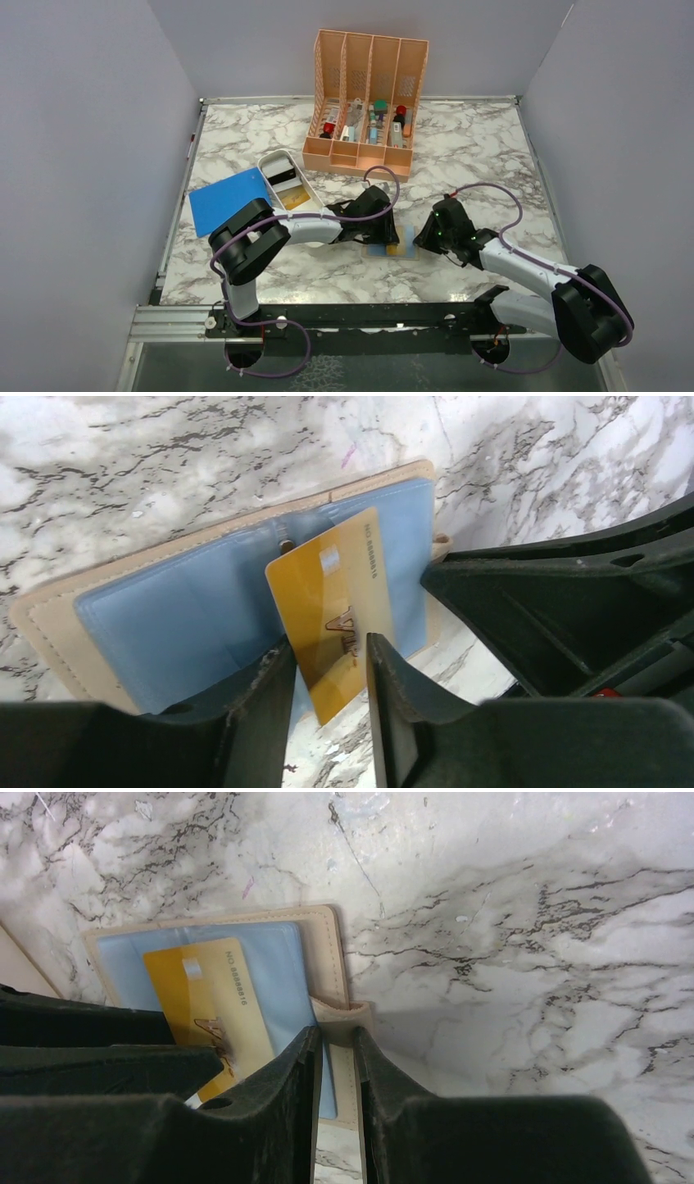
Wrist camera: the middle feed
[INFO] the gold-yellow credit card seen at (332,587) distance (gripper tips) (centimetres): 2
